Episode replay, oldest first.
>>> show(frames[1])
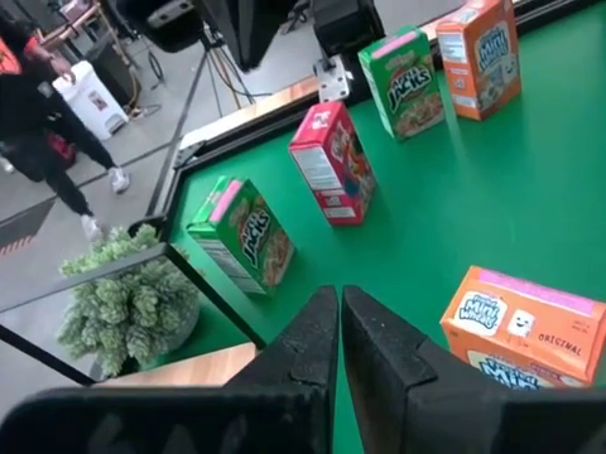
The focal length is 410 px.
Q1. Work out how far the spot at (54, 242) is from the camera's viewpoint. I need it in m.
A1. 2.81

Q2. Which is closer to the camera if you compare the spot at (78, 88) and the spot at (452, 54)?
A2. spot at (452, 54)

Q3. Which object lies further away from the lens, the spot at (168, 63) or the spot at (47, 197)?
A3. spot at (168, 63)

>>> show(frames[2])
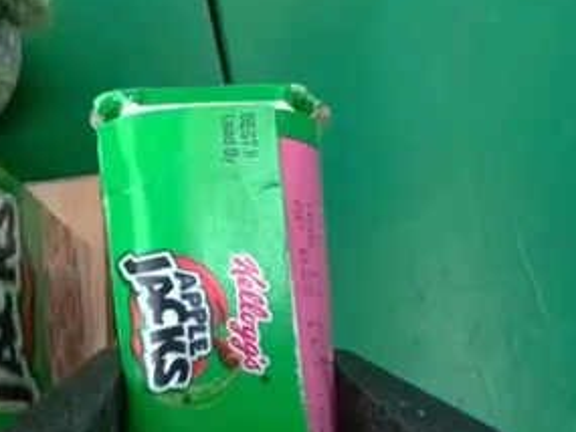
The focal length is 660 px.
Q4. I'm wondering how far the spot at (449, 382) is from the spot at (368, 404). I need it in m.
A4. 0.18

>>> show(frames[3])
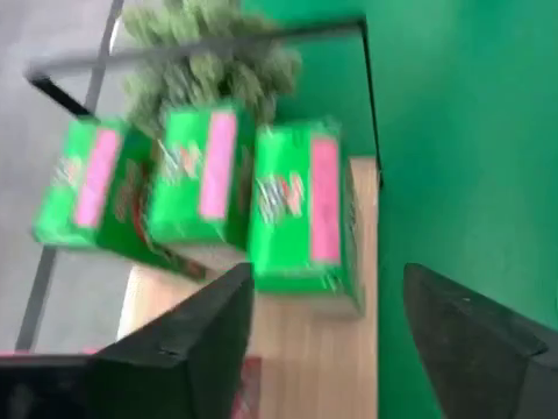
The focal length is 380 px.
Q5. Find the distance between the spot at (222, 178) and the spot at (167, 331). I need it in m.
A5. 0.12

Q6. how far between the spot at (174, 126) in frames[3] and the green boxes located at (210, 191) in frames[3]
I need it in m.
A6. 0.04

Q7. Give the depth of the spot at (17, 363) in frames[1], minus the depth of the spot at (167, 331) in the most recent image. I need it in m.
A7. 2.01

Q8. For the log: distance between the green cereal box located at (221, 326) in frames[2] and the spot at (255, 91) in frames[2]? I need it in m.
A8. 0.04

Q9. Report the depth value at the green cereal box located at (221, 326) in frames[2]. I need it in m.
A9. 0.09

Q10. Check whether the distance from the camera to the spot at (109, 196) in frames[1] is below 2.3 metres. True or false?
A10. false

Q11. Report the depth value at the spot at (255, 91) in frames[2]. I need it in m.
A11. 0.10

